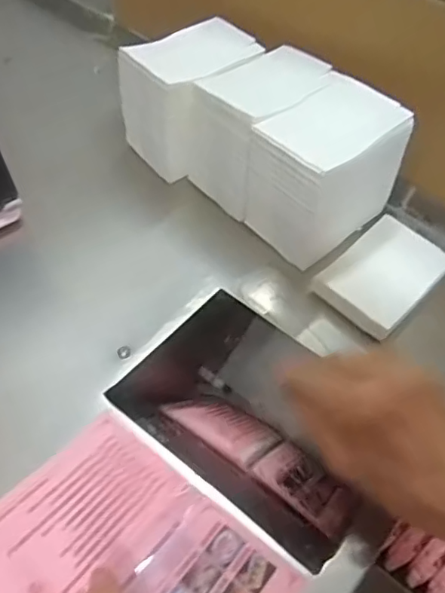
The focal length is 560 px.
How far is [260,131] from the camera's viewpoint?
1.288 feet

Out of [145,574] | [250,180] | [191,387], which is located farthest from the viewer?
[191,387]

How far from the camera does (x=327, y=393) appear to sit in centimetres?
31.0

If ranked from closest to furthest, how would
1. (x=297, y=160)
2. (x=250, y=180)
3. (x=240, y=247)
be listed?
(x=297, y=160), (x=250, y=180), (x=240, y=247)

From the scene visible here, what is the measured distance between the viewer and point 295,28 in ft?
1.59

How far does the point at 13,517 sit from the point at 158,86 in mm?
316

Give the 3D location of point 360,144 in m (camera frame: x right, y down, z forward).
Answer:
(0.093, -0.103, 0.385)

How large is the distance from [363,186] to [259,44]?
153mm

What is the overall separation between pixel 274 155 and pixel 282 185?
2.2 centimetres

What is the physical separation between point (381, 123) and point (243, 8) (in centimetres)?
19.3

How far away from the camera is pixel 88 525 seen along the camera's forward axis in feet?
1.05

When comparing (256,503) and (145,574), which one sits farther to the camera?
(256,503)

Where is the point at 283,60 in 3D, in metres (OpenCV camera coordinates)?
(0.049, -0.188, 0.455)

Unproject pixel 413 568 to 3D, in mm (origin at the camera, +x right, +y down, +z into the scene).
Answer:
(141, 200, 408)

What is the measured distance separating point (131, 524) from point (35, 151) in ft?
1.13

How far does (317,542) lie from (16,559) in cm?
19.7

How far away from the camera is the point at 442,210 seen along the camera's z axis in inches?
18.79

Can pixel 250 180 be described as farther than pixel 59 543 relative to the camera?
Yes

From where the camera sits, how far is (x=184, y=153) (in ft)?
1.53

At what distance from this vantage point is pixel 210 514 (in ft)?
1.08

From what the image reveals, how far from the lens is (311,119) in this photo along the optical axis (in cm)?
40.4

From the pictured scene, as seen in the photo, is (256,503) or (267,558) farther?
(256,503)

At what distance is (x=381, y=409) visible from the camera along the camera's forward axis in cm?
29.0
